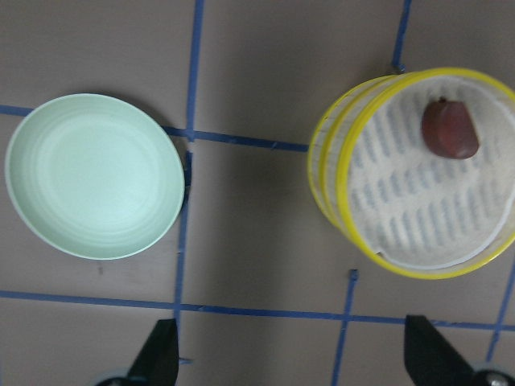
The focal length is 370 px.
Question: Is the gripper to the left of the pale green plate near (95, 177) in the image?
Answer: no

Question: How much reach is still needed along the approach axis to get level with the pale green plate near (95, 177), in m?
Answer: It's 0.304 meters.

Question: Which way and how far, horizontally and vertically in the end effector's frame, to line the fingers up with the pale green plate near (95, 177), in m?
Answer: It's 0.217 meters left and 0.044 meters up in the gripper's frame.

